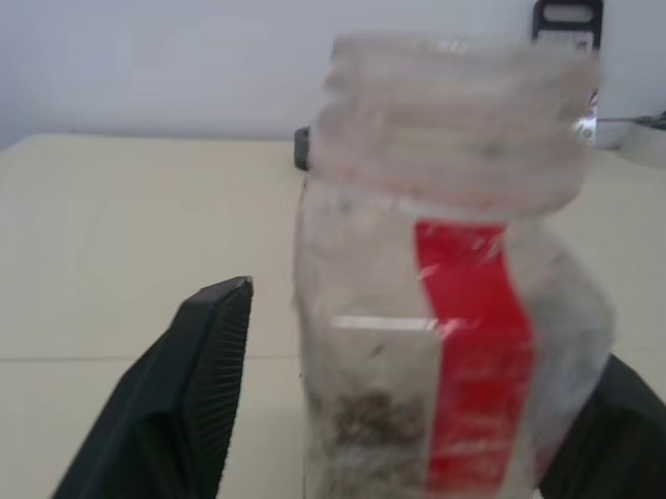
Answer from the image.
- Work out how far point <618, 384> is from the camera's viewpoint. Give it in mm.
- about 67 millimeters
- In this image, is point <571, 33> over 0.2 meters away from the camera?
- yes
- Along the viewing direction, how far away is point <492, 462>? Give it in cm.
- about 7 centimeters
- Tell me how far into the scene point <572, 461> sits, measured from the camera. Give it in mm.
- about 68 millimeters
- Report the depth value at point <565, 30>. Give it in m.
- about 0.50 meters
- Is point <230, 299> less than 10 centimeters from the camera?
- yes
